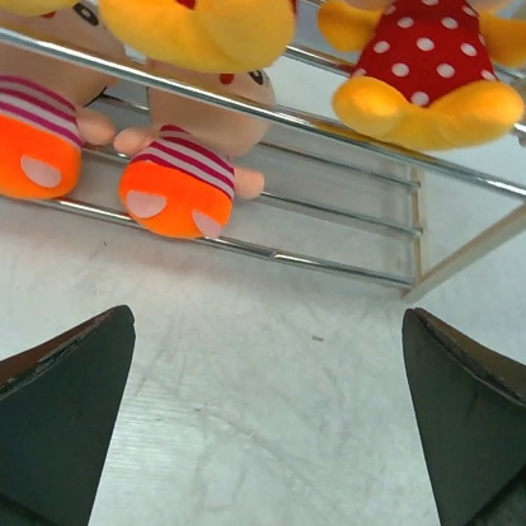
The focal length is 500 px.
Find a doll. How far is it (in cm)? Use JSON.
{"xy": [206, 12], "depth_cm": 23.0}
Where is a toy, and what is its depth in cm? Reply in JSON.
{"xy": [423, 89], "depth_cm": 26.9}
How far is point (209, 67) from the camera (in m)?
0.266
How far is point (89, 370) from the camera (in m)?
0.116
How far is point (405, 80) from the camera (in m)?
0.272
